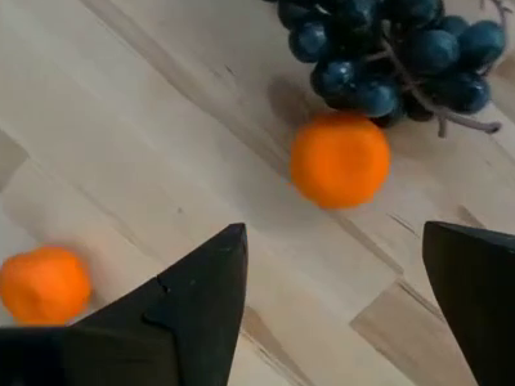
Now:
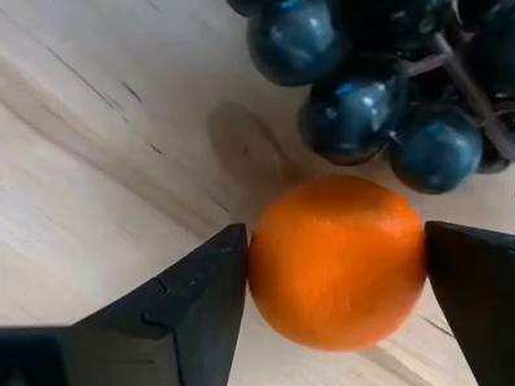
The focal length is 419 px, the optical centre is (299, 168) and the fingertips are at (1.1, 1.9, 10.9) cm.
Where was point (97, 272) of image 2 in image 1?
[204, 174]
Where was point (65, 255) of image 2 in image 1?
[189, 163]
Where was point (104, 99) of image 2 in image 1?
[215, 74]
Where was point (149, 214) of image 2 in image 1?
[234, 140]
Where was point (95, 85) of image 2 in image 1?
[211, 67]
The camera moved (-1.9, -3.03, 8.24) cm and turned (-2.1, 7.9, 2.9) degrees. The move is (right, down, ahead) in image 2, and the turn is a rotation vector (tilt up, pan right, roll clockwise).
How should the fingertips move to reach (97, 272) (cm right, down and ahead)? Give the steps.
In image 1: (204, 174)
Lens distortion: small
Corrected for the turn = (204, 174) rotated by (2.1, -7.9, -2.9) degrees = (141, 165)
Shift in y = 165 - 272 = -107 px
Pixels from centre = 165 - 168 = -3 px
Depth = (focal length × move down - pixels from centre × move ahead) / shift = (419 × (-3.03) - (-3) × 8.24) / (-107) = (-1269.57 - (-24.72)) / (-107) = -1244.85 / (-107) = 11.6 cm
Right of the camera = (x - centre x) × depth / focal length = (97 - 299) × 11.6 / 419 = -5.6 cm
Down from the camera = (y - centre y) × depth / focal length = (272 - 168) × 11.6 / 419 = 2.9 cm
Offset = (right, down, depth) - fingertips = (-5.6, 2.9, 11.6) - (1.1, 1.9, 10.9) = (-6.7, 1.0, 0.7) cm
Is that point where the fingertips would close? no
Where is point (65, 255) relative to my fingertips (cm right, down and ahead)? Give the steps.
In image 1: (189, 163)
Lens distortion: small
Corrected for the turn = (189, 163) rotated by (2.1, -7.9, -2.9) degrees = (124, 154)
Shift in y = 154 - 255 = -101 px
Pixels from centre = 154 - 168 = -14 px
Depth = (focal length × move down - pixels from centre × move ahead) / shift = (419 × (-3.03) - (-14) × 8.24) / (-101) = (-1269.57 - (-115.36)) / (-101) = -1154.21 / (-101) = 11.4 cm
Right of the camera = (x - centre x) × depth / focal length = (65 - 299) × 11.4 / 419 = -6.4 cm
Down from the camera = (y - centre y) × depth / focal length = (255 - 168) × 11.4 / 419 = 2.4 cm
Offset = (right, down, depth) - fingertips = (-6.4, 2.4, 11.4) - (1.1, 1.9, 10.9) = (-7.5, 0.5, 0.5) cm
Is that point where the fingertips would close? no
